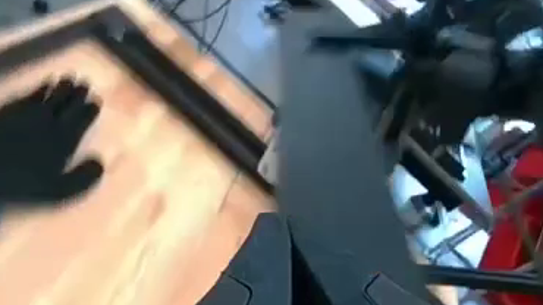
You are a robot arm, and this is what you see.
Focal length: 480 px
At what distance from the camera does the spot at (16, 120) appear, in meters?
0.432 meters.
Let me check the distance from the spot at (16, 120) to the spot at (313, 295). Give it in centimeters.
43.5 centimeters.
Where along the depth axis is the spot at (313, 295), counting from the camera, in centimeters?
7.7 centimeters.
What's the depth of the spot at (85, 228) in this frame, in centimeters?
43.5 centimeters.
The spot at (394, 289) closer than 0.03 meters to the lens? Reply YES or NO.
NO.
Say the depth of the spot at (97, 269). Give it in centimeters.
41.7 centimeters.
